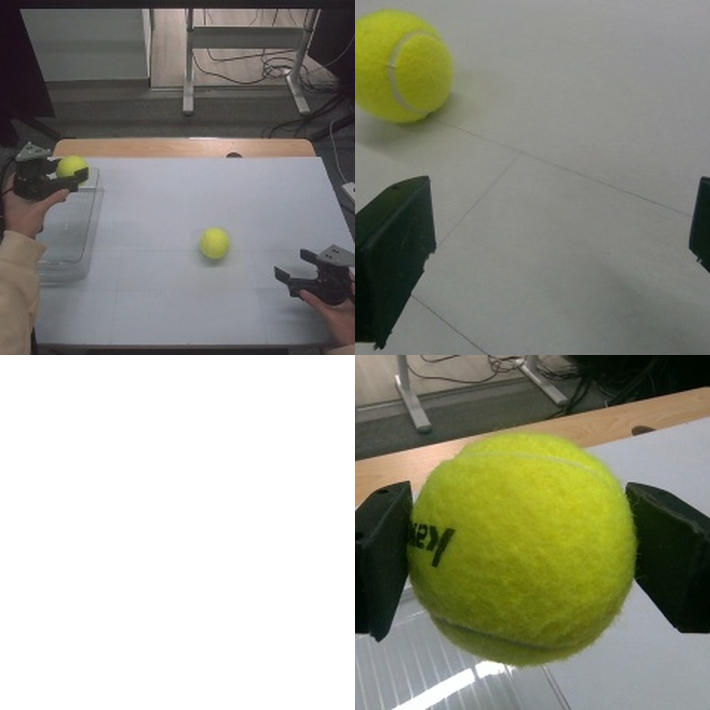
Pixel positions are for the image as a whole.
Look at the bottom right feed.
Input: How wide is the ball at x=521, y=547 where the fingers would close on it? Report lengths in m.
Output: It measures about 0.065 m.
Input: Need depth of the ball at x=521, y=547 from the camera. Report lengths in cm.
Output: 7.9 cm, roughly.
